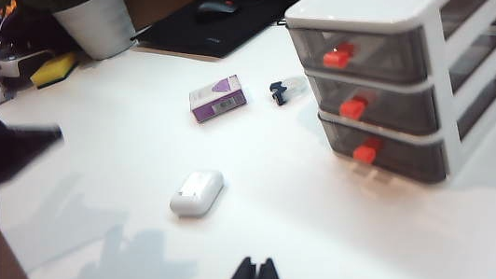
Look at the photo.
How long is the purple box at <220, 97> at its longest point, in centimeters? 7.3 cm
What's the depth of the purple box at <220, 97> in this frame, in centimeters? 57.6 cm
